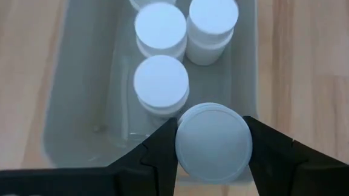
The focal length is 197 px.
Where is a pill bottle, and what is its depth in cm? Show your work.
Pixel: (212, 141)
Edge pixels: (214, 103), (214, 183)
Span in pixels = 183 − 103 = 80 px
True span ≈ 3.5 cm
Depth = focal length × true span / span in pixels = 197 × 3.5 / 80 = 8.6 cm
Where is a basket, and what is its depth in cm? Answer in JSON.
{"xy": [62, 106], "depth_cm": 13.9}
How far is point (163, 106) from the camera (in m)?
0.127
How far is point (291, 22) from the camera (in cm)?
22.6
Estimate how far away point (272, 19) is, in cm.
22.4
